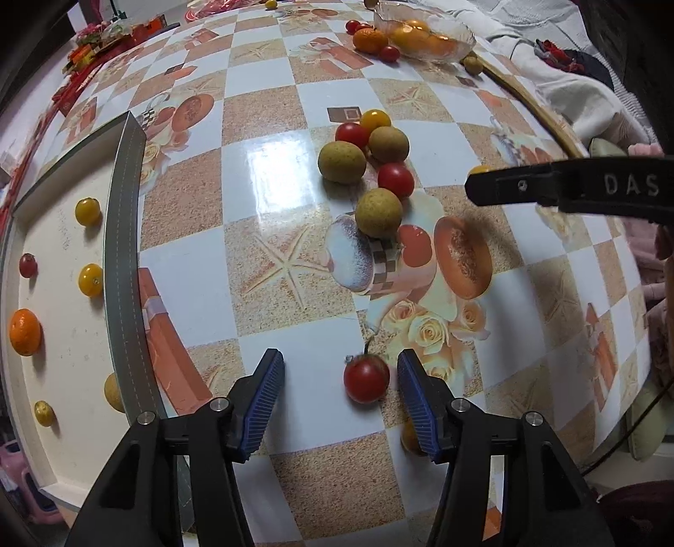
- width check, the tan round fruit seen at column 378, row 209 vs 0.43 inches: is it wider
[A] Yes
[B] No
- A
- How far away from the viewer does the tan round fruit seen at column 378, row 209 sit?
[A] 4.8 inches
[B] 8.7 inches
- A
